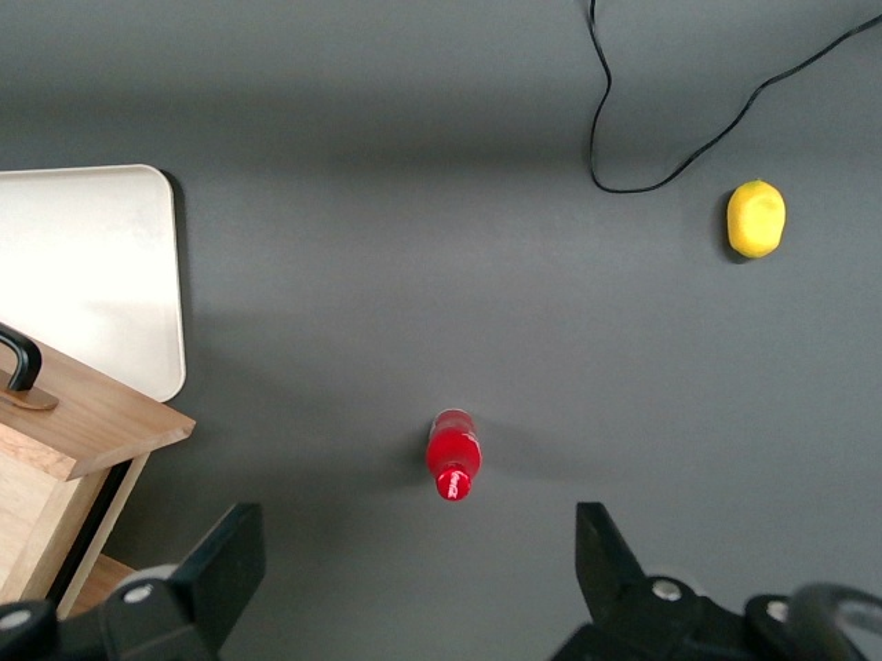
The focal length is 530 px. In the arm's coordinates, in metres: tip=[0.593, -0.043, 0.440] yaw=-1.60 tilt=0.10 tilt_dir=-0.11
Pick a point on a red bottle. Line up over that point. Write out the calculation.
Red bottle: pixel (454, 456)
Where the gripper would land: (439, 367)
Offset right in the image ≈ 0.014 m
Offset up in the image ≈ -0.064 m
Image right, in the arm's axes = (cos(yaw), sin(yaw)) = (cos(-1.60), sin(-1.60)) = (-0.029, -1.000)
Image up, in the arm's axes = (-sin(yaw), cos(yaw)) = (1.000, -0.029)
Move = offset right · image right + offset up · image up = 0.014 · (-0.029, -1.000) + (-0.064) · (1.000, -0.029) = (-0.064, -0.012) m
Target = tip + move = (0.593, -0.043) + (-0.064, -0.012) = (0.529, -0.055) m
Length of the move = √((-0.064)² + (-0.012)²) = 0.065 m
Already lined up (within 0.02 m)? 0.065 ≥ 0.02, so no
